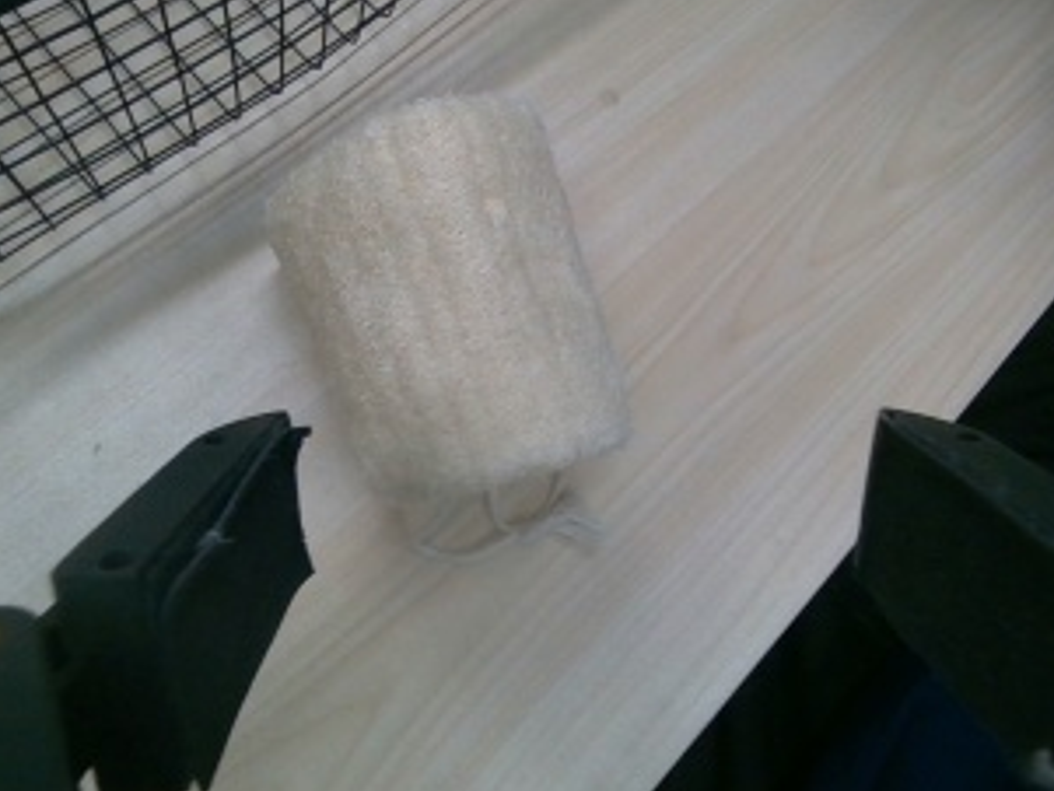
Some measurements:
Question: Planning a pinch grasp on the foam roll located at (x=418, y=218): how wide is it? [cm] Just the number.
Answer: 5.8

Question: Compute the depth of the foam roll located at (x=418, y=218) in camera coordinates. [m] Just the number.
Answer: 0.145

